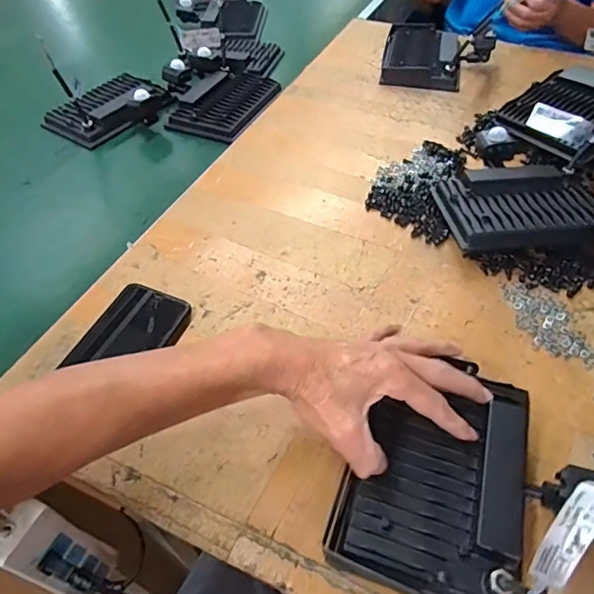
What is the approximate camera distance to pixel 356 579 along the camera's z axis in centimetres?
34.5

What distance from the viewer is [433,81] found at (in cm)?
79.3

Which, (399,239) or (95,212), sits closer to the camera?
(399,239)

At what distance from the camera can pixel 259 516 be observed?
37.4 centimetres

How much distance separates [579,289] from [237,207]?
397mm

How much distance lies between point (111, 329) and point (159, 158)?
1.187 feet

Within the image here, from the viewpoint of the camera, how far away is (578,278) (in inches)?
20.27

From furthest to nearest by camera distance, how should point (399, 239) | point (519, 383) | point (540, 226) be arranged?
point (399, 239)
point (540, 226)
point (519, 383)

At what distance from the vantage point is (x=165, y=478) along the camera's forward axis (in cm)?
39.7

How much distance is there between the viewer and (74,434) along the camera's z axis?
296 mm

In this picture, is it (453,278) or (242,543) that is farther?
(453,278)

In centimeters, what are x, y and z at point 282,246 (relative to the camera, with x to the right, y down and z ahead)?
(-1.7, -5.9, 56.3)

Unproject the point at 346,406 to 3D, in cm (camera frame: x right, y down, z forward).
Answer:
(3.5, 7.6, 34.3)

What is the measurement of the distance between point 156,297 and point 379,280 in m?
0.234

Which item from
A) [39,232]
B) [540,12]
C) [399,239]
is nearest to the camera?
[399,239]

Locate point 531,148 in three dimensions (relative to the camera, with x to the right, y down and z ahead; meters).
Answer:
(0.332, -0.210, 0.672)

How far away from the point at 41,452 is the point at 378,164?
0.528 metres

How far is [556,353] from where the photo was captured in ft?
1.508

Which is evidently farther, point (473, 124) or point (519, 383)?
point (473, 124)

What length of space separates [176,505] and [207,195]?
382 mm

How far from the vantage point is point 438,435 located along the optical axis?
1.269ft

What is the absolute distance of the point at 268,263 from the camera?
0.546 meters

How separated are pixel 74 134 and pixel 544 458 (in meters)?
0.768
